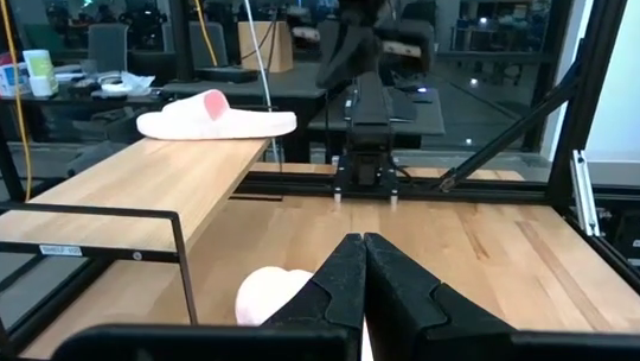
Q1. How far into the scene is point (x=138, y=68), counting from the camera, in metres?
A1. about 2.302 metres

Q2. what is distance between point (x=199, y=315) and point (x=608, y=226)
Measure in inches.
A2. about 28.8 inches

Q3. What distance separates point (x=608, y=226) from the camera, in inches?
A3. about 27.7 inches

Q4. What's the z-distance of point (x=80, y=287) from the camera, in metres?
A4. about 0.488 metres

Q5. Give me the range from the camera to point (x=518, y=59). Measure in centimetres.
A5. about 309.3 centimetres

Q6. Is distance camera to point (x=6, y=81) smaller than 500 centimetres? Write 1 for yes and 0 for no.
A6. 1

